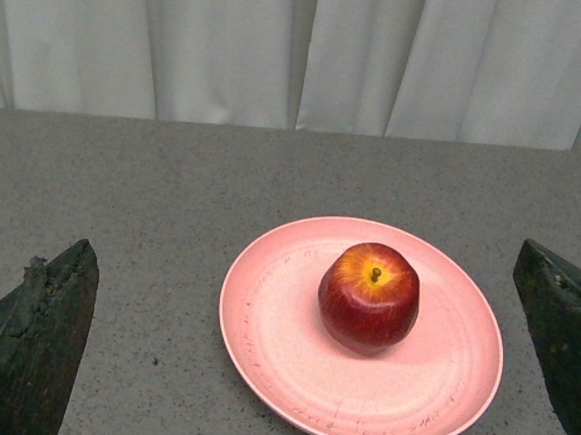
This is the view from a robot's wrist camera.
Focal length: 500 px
Relative to the TCP, is the apple at (369, 294) off to the right? Answer: yes
Give me the fingertip distance to the plate at (408, 399). I need it in m. Answer: 0.332 m
If we only count the gripper's forward direction, how far is the apple at (369, 294) from the fingertips (m)? Answer: 0.193 m
